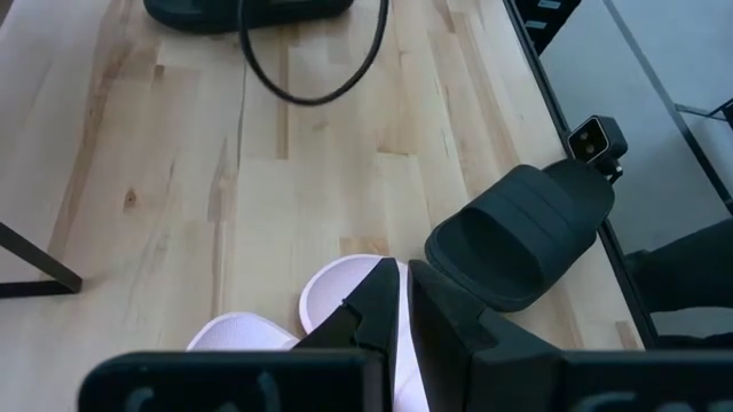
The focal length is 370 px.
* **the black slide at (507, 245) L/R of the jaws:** Right
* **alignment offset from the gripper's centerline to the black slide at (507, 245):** Right 9.7 centimeters, down 6.9 centimeters
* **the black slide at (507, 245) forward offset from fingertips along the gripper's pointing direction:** 16.7 centimeters
